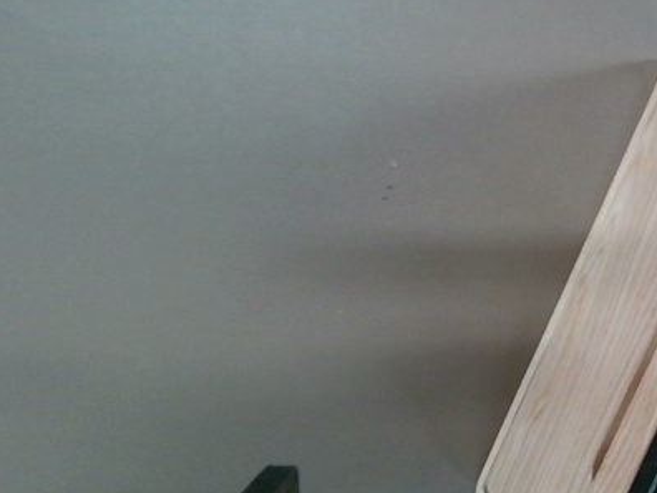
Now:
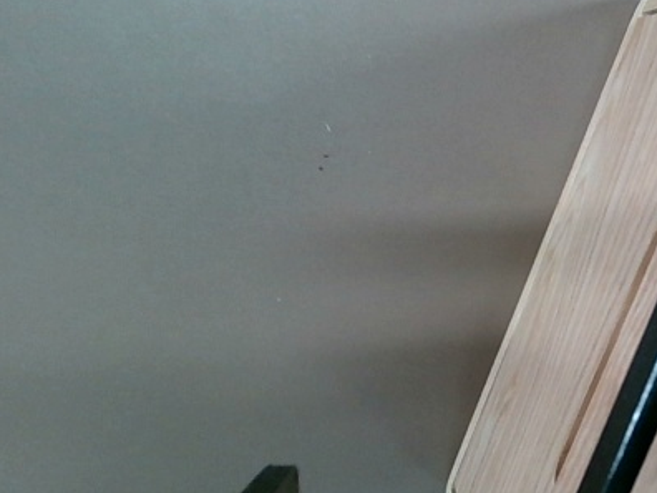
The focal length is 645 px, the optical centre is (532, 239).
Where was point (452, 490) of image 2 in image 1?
[483, 487]
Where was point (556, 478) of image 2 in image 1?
[595, 473]
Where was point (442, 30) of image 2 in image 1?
[496, 82]
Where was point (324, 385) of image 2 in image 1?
[374, 389]
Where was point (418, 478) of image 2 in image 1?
[452, 477]
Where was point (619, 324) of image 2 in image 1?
[652, 344]
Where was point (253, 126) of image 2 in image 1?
[328, 160]
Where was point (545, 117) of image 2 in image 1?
[580, 159]
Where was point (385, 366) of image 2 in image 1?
[429, 373]
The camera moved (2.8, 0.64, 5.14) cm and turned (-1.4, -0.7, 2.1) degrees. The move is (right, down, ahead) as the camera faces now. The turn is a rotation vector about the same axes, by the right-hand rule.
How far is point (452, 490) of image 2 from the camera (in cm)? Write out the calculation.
Same point in image 1: (483, 487)
Lens distortion: small
Corrected for the turn = (483, 487) rotated by (1.4, 0.7, -2.1) degrees = (500, 470)
Parallax in x = 500 − 452 = 48 px
Pixels from centre = 500 − 532 = -32 px
Depth = (focal length × move right − pixels from centre × move ahead) ÷ parallax = (645 × 2.8 − (-32) × 5.14) ÷ 48 = (1806 − (-164.48)) ÷ 48 = 1970.48 ÷ 48 = 41.1 cm
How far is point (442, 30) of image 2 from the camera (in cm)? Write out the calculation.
Same point in image 1: (496, 82)
Lens distortion: small
Corrected for the turn = (496, 82) rotated by (1.4, 0.7, -2.1) degrees = (498, 67)
Parallax in x = 498 − 442 = 56 px
Pixels from centre = 498 − 532 = -34 px
Depth = (focal length × move right − pixels from centre × move ahead) ÷ parallax = (645 × 2.8 − (-34) × 5.14) ÷ 56 = (1806 − (-174.76)) ÷ 56 = 1980.76 ÷ 56 = 35.4 cm
